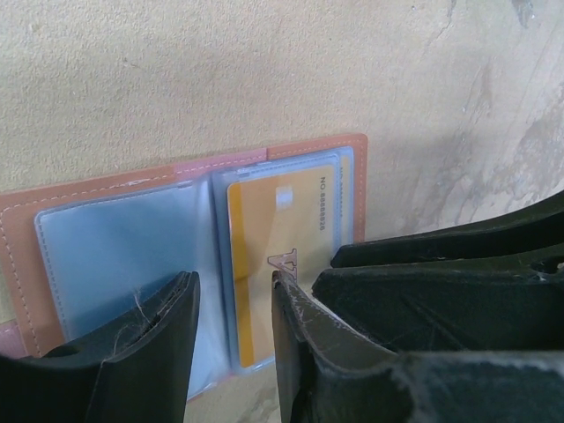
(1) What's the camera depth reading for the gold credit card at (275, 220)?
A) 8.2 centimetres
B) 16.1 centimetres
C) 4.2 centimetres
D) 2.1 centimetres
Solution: B
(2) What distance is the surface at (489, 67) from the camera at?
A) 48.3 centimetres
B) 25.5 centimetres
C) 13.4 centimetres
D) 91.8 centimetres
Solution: B
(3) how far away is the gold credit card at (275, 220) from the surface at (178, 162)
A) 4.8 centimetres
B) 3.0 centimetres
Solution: A
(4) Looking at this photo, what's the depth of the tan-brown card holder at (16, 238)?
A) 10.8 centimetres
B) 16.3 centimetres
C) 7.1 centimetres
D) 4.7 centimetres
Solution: A
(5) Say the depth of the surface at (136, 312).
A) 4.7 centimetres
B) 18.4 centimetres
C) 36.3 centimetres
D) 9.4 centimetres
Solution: D
